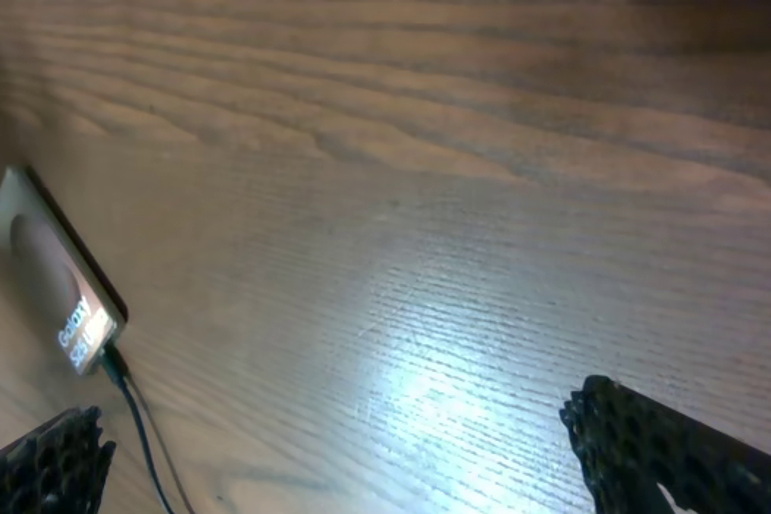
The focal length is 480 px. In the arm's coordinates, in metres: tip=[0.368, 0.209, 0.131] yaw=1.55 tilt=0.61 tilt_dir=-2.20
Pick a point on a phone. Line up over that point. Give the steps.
Phone: pixel (40, 243)
Spot straight below the gripper: (471, 314)
Error right in the picture ≈ -0.318 m
Error up in the picture ≈ 0.021 m
Picture right, in the arm's axes = (cos(yaw), sin(yaw)) = (cos(1.55), sin(1.55)) = (0.021, 1.000)
Picture up, in the arm's axes = (-sin(yaw), cos(yaw)) = (-1.000, 0.021)
Move = error right × picture right + error up × picture up = -0.318 × (0.021, 1.000) + 0.021 × (-1.000, 0.021) = (-0.028, -0.318) m
Target = tip + move = (0.368, 0.209) + (-0.028, -0.318) = (0.340, -0.109) m
Distance to move = √((-0.028)² + (-0.318)²) = 0.319 m
Lined up to begin with (within 0.02 m)? 0.319 ≥ 0.02, so no
